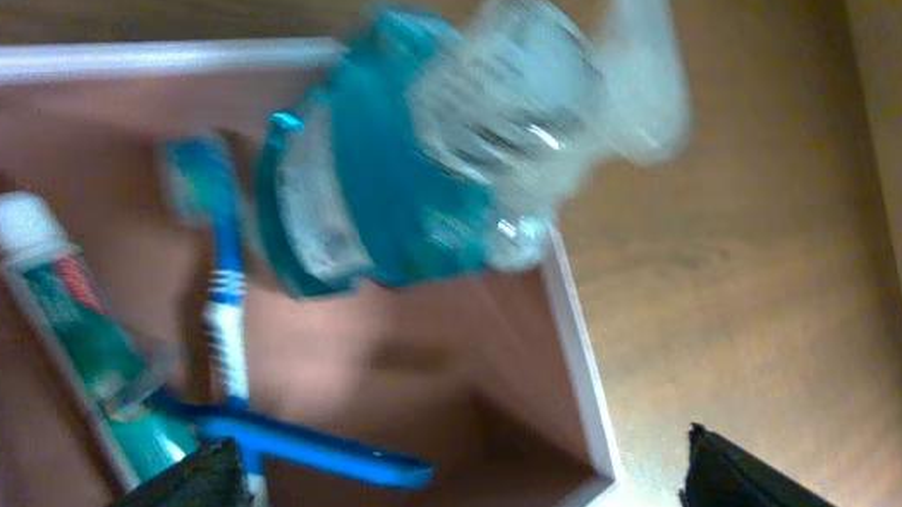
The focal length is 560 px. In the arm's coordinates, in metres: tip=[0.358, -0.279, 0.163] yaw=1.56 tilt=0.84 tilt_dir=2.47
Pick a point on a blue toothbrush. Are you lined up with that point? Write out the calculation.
Blue toothbrush: at (225, 293)
Spot straight below the gripper: (241, 404)
Offset right in the image ≈ -0.009 m
Offset up in the image ≈ 0.046 m
Image right, in the arm's axes = (cos(yaw), sin(yaw)) = (cos(1.56), sin(1.56)) = (0.011, 1.000)
Image up, in the arm's axes = (-sin(yaw), cos(yaw)) = (-1.000, 0.011)
Move = offset right · image right + offset up · image up = -0.009 · (0.011, 1.000) + 0.046 · (-1.000, 0.011) = (-0.046, -0.008) m
New position = tip + move = (0.358, -0.279) + (-0.046, -0.008) = (0.312, -0.287) m
Length of the move = √((-0.046)² + (-0.008)²) = 0.047 m
Lined up (within 0.02 m)? 0.047 ≥ 0.02, so no
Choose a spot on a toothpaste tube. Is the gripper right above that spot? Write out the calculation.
Toothpaste tube: at (71, 325)
Spot straight below the gripper: (241, 404)
Offset right in the image ≈ -0.061 m
Offset up in the image ≈ 0.029 m
Image right, in the arm's axes = (cos(yaw), sin(yaw)) = (cos(1.56), sin(1.56)) = (0.011, 1.000)
Image up, in the arm's axes = (-sin(yaw), cos(yaw)) = (-1.000, 0.011)
Move = offset right · image right + offset up · image up = -0.061 · (0.011, 1.000) + 0.029 · (-1.000, 0.011) = (-0.030, -0.061) m
New position = tip + move = (0.358, -0.279) + (-0.030, -0.061) = (0.328, -0.340) m
Length of the move = √((-0.030)² + (-0.061)²) = 0.068 m
Lined up (within 0.02 m)? 0.068 ≥ 0.02, so no
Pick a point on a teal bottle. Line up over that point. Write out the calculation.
Teal bottle: at (375, 171)
Spot straight below the gripper: (241, 404)
Offset right in the image ≈ 0.006 m
Offset up in the image ≈ 0.070 m
Image right, in the arm's axes = (cos(yaw), sin(yaw)) = (cos(1.56), sin(1.56)) = (0.011, 1.000)
Image up, in the arm's axes = (-sin(yaw), cos(yaw)) = (-1.000, 0.011)
Move = offset right · image right + offset up · image up = 0.006 · (0.011, 1.000) + 0.070 · (-1.000, 0.011) = (-0.070, 0.007) m
New position = tip + move = (0.358, -0.279) + (-0.070, 0.007) = (0.288, -0.272) m
Length of the move = √((-0.070)² + 0.007²) = 0.070 m
Lined up before moving (within 0.02 m)? 0.070 ≥ 0.02, so no
